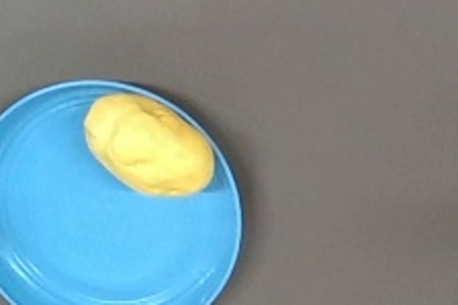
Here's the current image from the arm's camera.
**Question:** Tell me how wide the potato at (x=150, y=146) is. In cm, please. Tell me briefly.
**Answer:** Just about 5.6 centimetres.

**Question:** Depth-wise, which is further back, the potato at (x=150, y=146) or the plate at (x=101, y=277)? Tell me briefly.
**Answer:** The plate is the more distant one.

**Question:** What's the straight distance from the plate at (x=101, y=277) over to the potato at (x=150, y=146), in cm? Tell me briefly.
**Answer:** The distance is about 13.7 centimetres.

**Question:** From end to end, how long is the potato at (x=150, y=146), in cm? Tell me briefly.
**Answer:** Roughly 9.1 centimetres at its longest.

